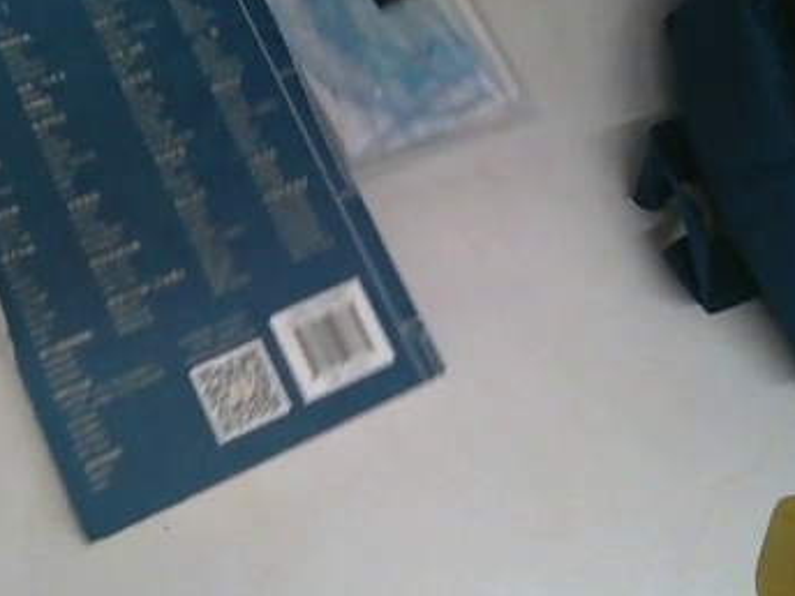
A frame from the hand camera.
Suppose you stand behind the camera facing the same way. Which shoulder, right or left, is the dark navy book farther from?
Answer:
right
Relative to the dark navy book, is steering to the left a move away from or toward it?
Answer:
toward
